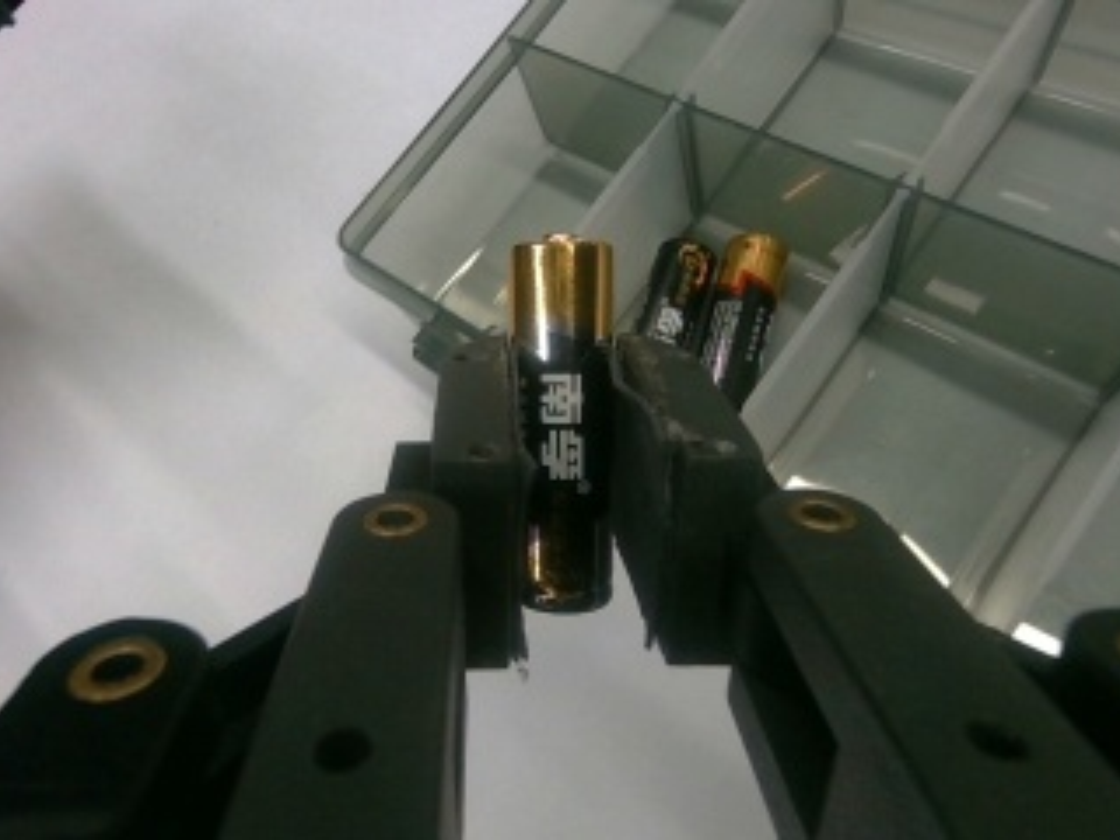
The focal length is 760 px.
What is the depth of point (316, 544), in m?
0.19
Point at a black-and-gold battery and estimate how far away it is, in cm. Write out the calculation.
Position in the image: (750, 274)
Edges: (713, 311), (767, 325)
Span in pixels = √((767 − 713)² + (325 − 311)²) = 56 px
Real span ≈ 1.2 cm
Depth = focal length × real span ÷ span in pixels = 760 × 1.2 ÷ 56 = 16.3 cm
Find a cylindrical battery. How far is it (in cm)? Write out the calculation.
Position in the image: (561, 309)
Edges: (560, 236), (560, 610)
Span in pixels = 610 − 236 = 374 px
Real span ≈ 4.7 cm
Depth = focal length × real span ÷ span in pixels = 760 × 4.7 ÷ 374 = 9.6 cm
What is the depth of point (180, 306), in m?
0.24
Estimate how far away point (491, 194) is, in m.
0.20
